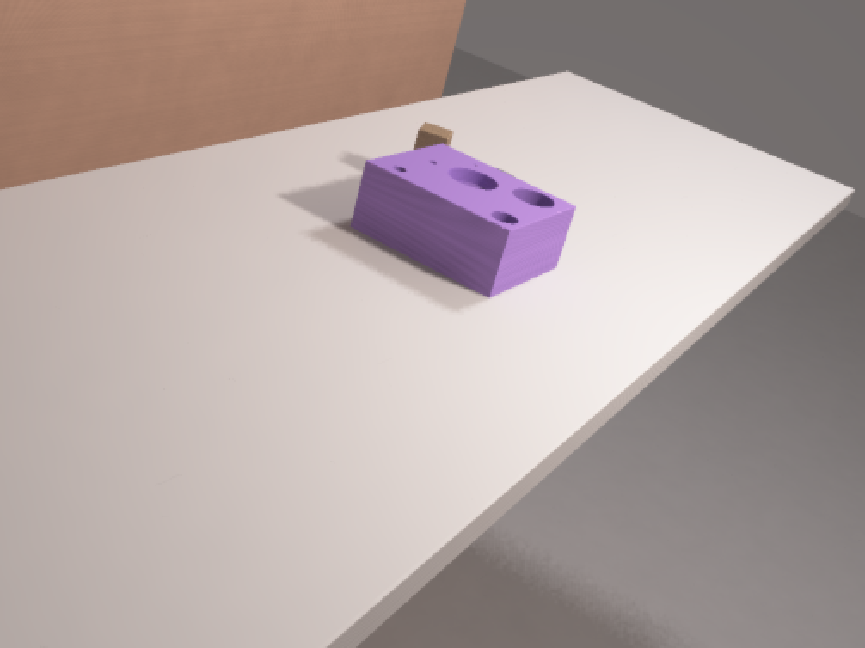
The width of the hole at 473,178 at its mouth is 5.2 centimeters.
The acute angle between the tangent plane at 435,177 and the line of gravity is 90 degrees.
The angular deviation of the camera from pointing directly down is 65 degrees.
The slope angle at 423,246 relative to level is 90 degrees.
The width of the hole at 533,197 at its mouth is 4.4 centimeters.
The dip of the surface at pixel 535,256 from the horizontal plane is 90 degrees.
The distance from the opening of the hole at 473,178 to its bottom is 1.3 centimeters.
